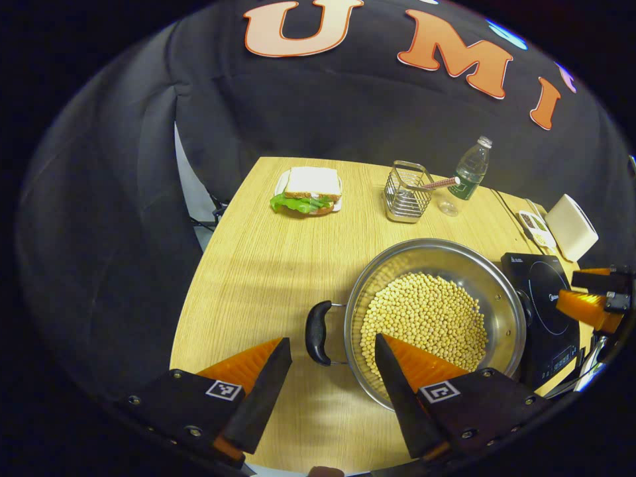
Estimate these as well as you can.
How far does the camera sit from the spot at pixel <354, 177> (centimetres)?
49.6 centimeters
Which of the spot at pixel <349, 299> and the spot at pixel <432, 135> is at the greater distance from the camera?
The spot at pixel <432, 135>
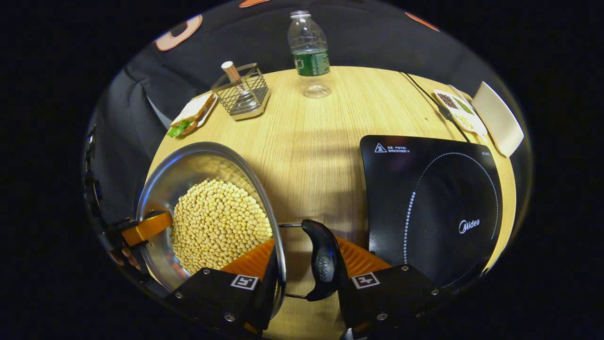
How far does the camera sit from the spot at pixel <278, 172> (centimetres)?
19.8 centimeters
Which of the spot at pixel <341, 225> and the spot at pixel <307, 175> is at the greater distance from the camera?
The spot at pixel <307, 175>
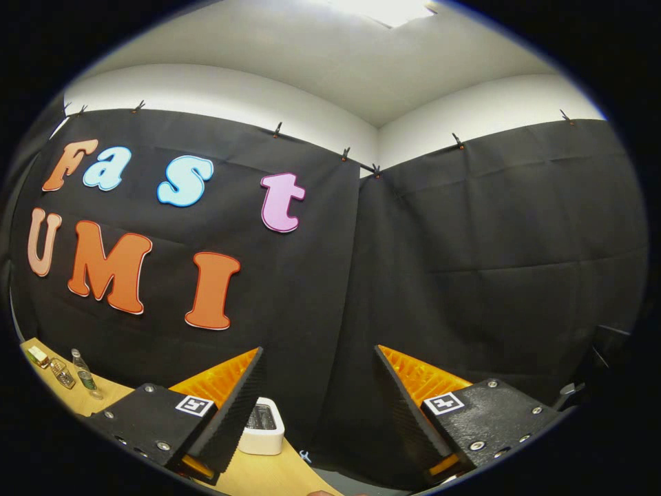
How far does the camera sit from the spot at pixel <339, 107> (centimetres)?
200.7 centimeters
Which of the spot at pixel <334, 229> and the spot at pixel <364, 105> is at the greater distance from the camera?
The spot at pixel <364, 105>
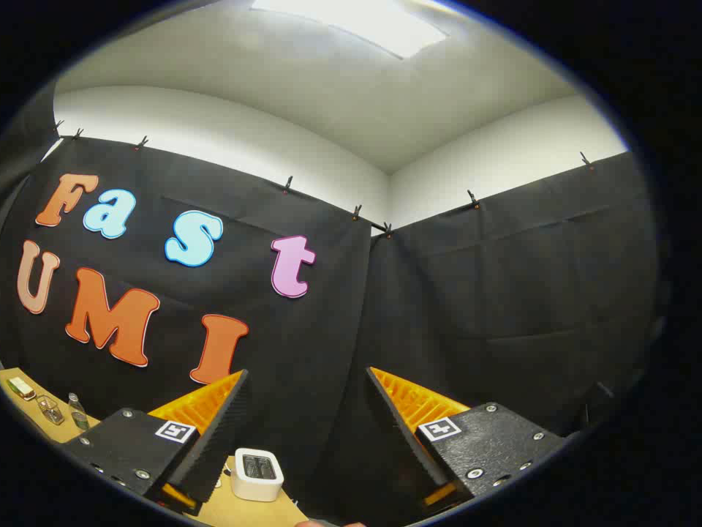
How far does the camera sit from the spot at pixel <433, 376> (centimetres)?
64.8 centimeters
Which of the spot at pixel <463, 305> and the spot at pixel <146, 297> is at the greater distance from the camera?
The spot at pixel <463, 305>
